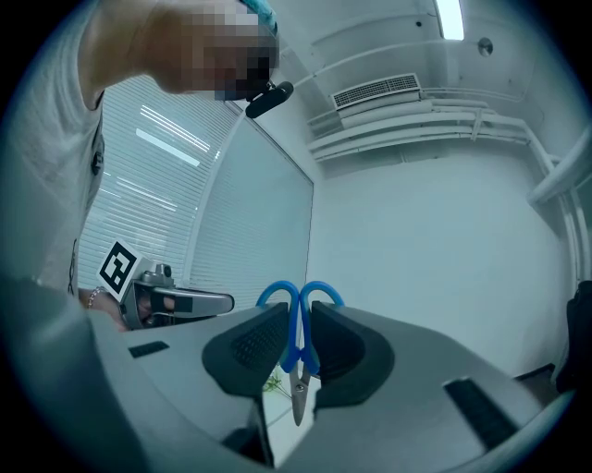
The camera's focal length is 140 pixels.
- How far apart are the point at (400, 262) and the point at (368, 254) in real space, point to point in cm? A rough figure will do. Leave out the unit.
= 32
- Guess how far the point at (224, 205) is from the lens. (Unit: cm) A rough figure will do. Leave out the unit.
= 73
- I'd like to know how much farther the point at (368, 254) is than the point at (260, 190) from where the camera is. (Unit: cm) A rough figure will do. Leave out the unit.
= 36
